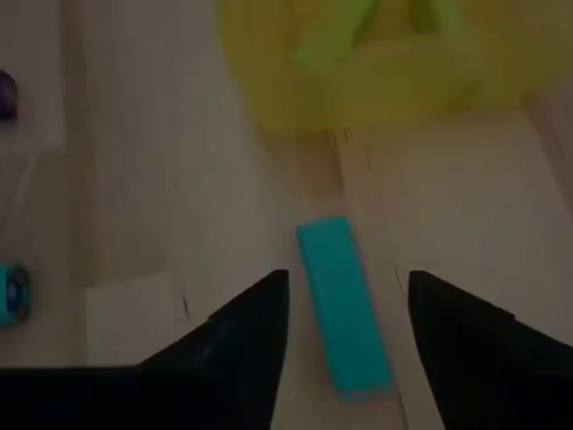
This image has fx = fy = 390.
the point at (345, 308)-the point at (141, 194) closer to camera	The point at (345, 308)
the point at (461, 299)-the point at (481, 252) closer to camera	The point at (461, 299)
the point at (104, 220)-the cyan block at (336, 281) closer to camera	The cyan block at (336, 281)
